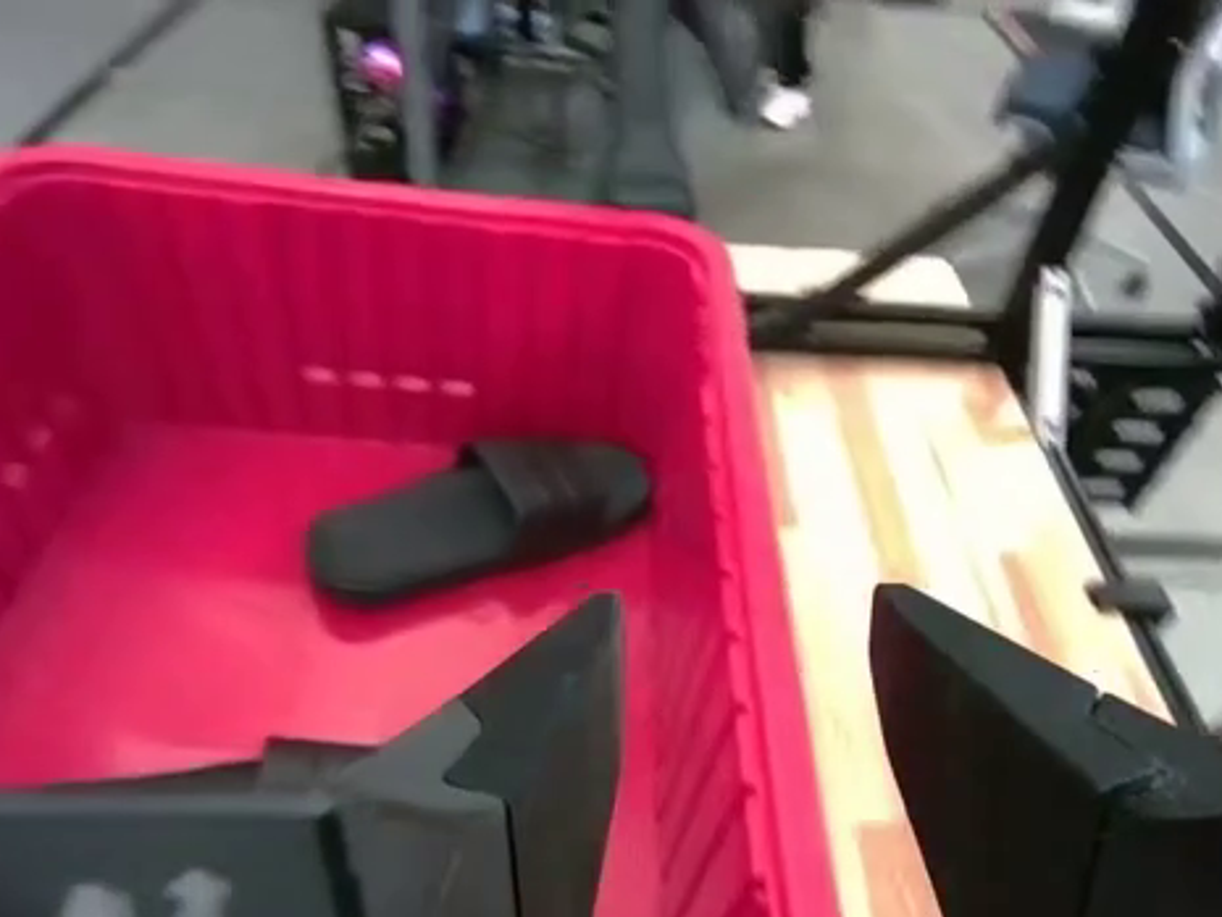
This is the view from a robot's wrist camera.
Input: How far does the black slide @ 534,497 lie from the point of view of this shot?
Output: The estimated depth of the black slide @ 534,497 from the camera is 56.1 cm.
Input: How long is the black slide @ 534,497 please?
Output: At its longest, the black slide @ 534,497 measures roughly 23.1 cm.
